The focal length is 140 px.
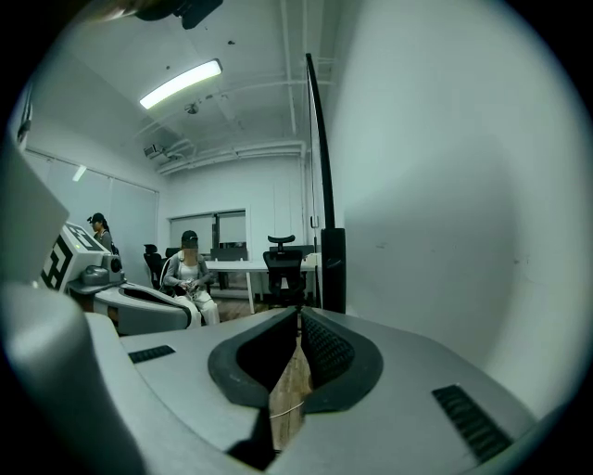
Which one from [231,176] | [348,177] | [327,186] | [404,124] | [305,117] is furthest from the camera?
[231,176]

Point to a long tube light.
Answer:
(181, 83)

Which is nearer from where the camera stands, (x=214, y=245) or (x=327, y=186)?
(x=327, y=186)

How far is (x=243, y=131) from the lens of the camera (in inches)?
103.67

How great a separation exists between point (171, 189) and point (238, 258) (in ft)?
8.67

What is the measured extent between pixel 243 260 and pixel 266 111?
10.047 ft

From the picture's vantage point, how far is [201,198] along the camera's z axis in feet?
8.92

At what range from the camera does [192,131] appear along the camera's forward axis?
2.36 m

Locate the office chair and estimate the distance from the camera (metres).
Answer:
(283, 263), 1.800 metres

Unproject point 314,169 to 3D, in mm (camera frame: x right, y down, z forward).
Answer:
(335, -1345, 2593)

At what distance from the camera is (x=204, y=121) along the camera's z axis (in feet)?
7.19

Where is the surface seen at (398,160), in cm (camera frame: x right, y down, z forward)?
(51.4, -38.8, 56.7)

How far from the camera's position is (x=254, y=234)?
263.1cm

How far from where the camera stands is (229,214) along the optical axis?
2.79m

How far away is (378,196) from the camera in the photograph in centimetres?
82.0

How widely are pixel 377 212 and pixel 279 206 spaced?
2030 millimetres

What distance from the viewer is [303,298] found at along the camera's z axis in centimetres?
239.3

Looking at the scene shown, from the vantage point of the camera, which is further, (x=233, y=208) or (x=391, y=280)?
(x=233, y=208)

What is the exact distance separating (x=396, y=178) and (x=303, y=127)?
9.074 feet
